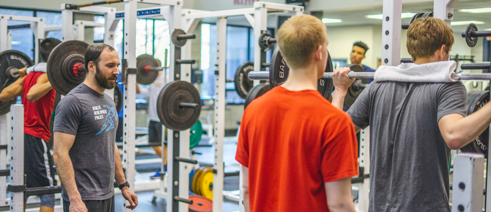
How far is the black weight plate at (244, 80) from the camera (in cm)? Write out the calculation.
Edge pixels: (246, 62), (244, 99)
Real span: about 37.3 cm
Span in pixels = sqrt((246 - 244)^2 + (99 - 62)^2) = 37 px
Focal length: about 450 px
Distance = focal length * real span / span in pixels = 450 * 37.3 / 37 = 453.6 cm
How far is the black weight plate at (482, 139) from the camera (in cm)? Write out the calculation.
Edge pixels: (477, 90), (474, 153)
Real span: about 29.7 cm
Span in pixels = sqrt((477 - 474)^2 + (153 - 90)^2) = 63 px
Distance = focal length * real span / span in pixels = 450 * 29.7 / 63 = 212.1 cm
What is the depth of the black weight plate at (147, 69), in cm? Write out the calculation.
Edge pixels: (146, 53), (146, 84)
Real span: about 31.4 cm
Span in pixels = 84 - 53 = 31 px
Distance = focal length * real span / span in pixels = 450 * 31.4 / 31 = 455.8 cm
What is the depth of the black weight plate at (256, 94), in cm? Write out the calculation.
Edge pixels: (244, 104), (269, 84)
Real span: about 26.8 cm
Span in pixels = sqrt((269 - 244)^2 + (104 - 84)^2) = 32 px
Distance = focal length * real span / span in pixels = 450 * 26.8 / 32 = 376.9 cm
